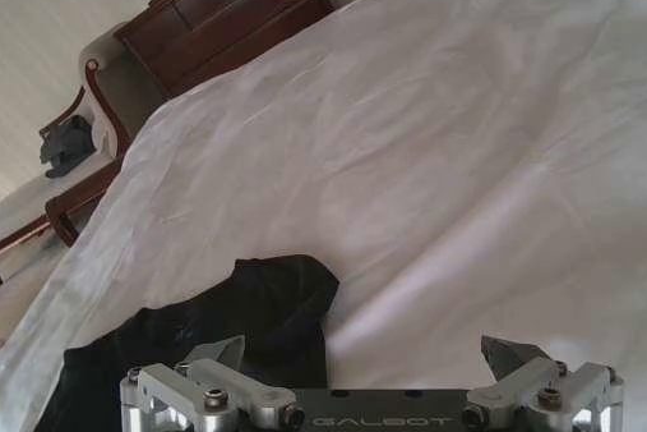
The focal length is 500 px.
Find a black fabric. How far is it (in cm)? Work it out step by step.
Location: (69, 141)
Edge pixels: (55, 127), (76, 165)
Size in pixels = √((76 − 55)² + (165 − 127)²) = 43 px
Physical size ≈ 28.5 cm
Distance from the camera = focal length × physical size / size in pixels = 500 × 28.5 / 43 = 331.4 cm
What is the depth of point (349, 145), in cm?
69.6
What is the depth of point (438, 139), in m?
0.60
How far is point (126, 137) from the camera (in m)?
2.94
